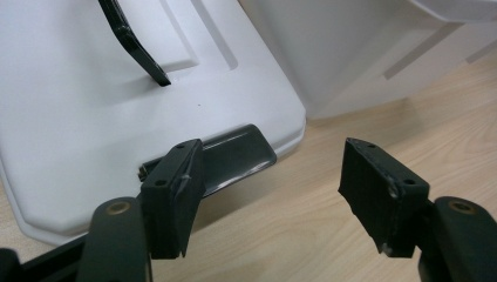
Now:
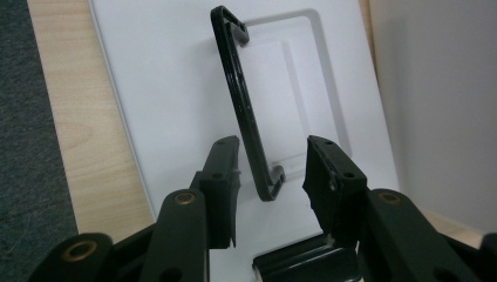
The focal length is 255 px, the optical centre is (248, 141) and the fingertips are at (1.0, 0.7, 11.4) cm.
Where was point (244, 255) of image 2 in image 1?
[128, 162]
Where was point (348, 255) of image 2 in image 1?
[256, 137]
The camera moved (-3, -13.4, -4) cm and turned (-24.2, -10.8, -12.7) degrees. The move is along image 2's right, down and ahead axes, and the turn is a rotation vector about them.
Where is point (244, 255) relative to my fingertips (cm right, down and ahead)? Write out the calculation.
In image 1: (128, 162)
Lens distortion: small
Without the rotation = (128, 162) rotated by (24.2, 10.8, 12.7) degrees = (187, 31)
Disparity in y = 31 - 255 = -224 px
Pixels from centre = 31 - 141 = -110 px
Depth = (focal length * move down - pixels from centre * move ahead) / disparity = (255 * (-13.4) - (-110) * (-4)) / (-224) = (-3417 - 440) / (-224) = -3857 / (-224) = 17.2 cm
Right of the camera = (x - centre x) * depth / focal length = (244 - 248) * 17.2 / 255 = -0.3 cm
Down from the camera = (y - centre y) * depth / focal length = (255 - 141) * 17.2 / 255 = 7.7 cm
From the fingertips = (right, down, depth) - fingertips = (-0.3, 7.7, 17.2) - (1.0, 0.7, 11.4) = (-1.3, 7.0, 5.8) cm
Would the fingertips close on that exact spot? no
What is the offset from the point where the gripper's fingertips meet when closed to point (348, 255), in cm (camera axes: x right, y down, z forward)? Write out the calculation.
In image 1: (256, 137)
Lens distortion: small
Without the rotation = (256, 137) rotated by (24.2, 10.8, 12.7) degrees = (323, 29)
Disparity in y = 29 - 255 = -226 px
Pixels from centre = 29 - 141 = -112 px
Depth = (focal length * move down - pixels from centre * move ahead) / disparity = (255 * (-13.4) - (-112) * (-4)) / (-226) = (-3417 - 448) / (-226) = -3865 / (-226) = 17.1 cm
Right of the camera = (x - centre x) * depth / focal length = (348 - 248) * 17.1 / 255 = 6.7 cm
Down from the camera = (y - centre y) * depth / focal length = (255 - 141) * 17.1 / 255 = 7.6 cm
From the fingertips = (right, down, depth) - fingertips = (6.7, 7.6, 17.1) - (1.0, 0.7, 11.4) = (5.7, 6.9, 5.7) cm
Would the fingertips close on that exact spot? no
